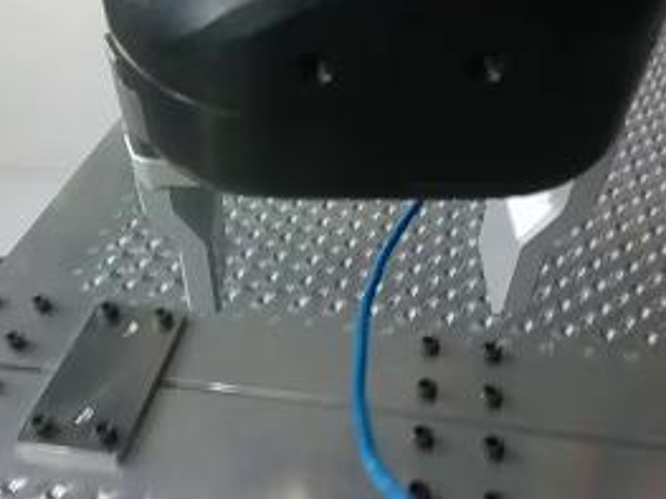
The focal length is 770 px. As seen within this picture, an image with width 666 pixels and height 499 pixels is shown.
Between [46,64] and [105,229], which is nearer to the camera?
[105,229]

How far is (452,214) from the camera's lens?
0.490 metres

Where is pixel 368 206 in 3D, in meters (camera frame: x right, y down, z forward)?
(0.023, -0.028, 0.498)

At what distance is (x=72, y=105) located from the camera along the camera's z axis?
1681 mm

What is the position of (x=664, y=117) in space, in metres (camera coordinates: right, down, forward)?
(0.248, -0.099, 0.591)

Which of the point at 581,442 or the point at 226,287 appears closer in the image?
the point at 581,442

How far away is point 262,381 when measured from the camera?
14.72 inches

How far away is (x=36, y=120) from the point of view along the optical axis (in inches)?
67.85

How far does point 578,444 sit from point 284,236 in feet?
0.694

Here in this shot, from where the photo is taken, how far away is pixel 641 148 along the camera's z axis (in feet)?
1.824

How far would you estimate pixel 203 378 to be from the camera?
37.5cm

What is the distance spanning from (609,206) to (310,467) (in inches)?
10.81

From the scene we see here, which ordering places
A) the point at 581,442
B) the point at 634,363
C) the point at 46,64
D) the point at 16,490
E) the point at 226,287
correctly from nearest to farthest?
the point at 16,490, the point at 581,442, the point at 634,363, the point at 226,287, the point at 46,64

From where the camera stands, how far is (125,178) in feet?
1.734

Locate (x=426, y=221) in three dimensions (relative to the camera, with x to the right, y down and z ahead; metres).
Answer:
(0.058, -0.017, 0.484)

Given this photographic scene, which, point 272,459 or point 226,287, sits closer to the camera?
point 272,459

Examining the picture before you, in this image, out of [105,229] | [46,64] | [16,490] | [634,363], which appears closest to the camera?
[16,490]

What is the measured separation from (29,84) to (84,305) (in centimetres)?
140.9

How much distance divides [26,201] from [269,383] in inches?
61.44

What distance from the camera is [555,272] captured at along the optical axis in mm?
442

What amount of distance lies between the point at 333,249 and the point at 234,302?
0.074m

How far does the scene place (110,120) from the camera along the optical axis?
1691 mm

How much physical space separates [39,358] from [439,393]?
0.202 m
